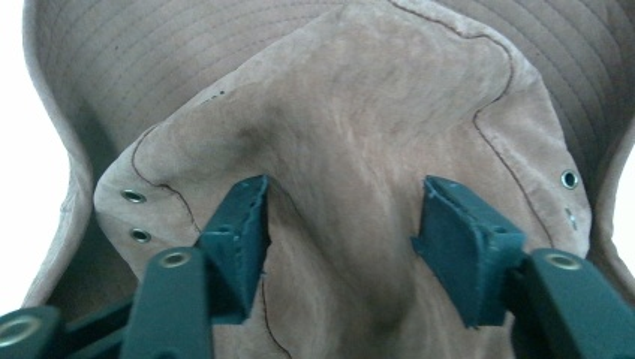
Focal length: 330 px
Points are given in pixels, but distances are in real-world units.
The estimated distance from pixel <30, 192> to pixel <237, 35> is 0.155 meters.
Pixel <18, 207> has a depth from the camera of 0.192 meters.
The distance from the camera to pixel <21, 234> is 0.192 meters.
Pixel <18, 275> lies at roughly 0.191 meters from the camera.
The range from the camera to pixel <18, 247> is 0.191 meters.
